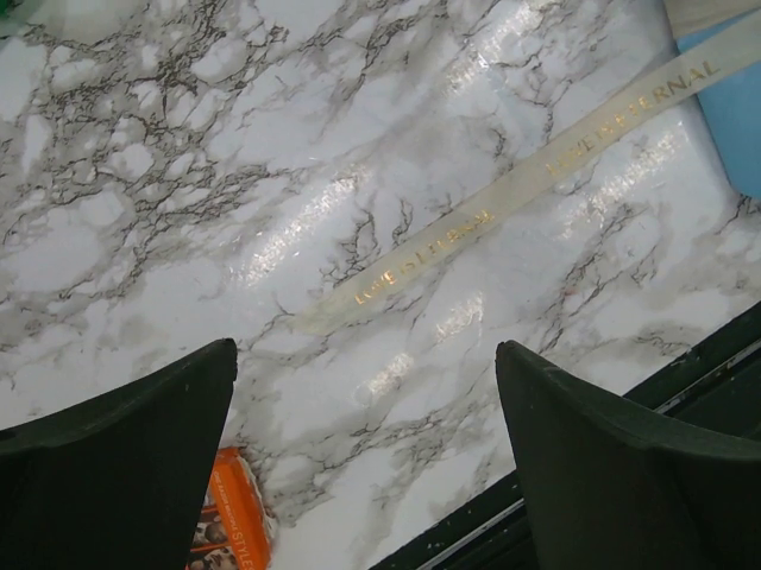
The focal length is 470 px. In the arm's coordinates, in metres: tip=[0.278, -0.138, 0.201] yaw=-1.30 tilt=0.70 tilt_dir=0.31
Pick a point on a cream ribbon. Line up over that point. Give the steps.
Cream ribbon: pixel (733, 50)
Going straight down, the gripper lands at: (385, 271)
Offset right in the picture ≈ 0.216 m
Offset up in the picture ≈ 0.139 m
Picture right, in the arm's axes = (cos(yaw), sin(yaw)) = (cos(-1.30), sin(-1.30)) = (0.267, -0.964)
Picture up, in the arm's axes = (-sin(yaw), cos(yaw)) = (0.964, 0.267)
Move = offset right × picture right + offset up × picture up = 0.216 × (0.267, -0.964) + 0.139 × (0.964, 0.267) = (0.192, -0.171) m
Goal = tip + move = (0.278, -0.138) + (0.192, -0.171) = (0.470, -0.309) m
Length of the move = √(0.192² + (-0.171)²) = 0.257 m
Lined up already (within 0.02 m)? 0.257 ≥ 0.02, so no
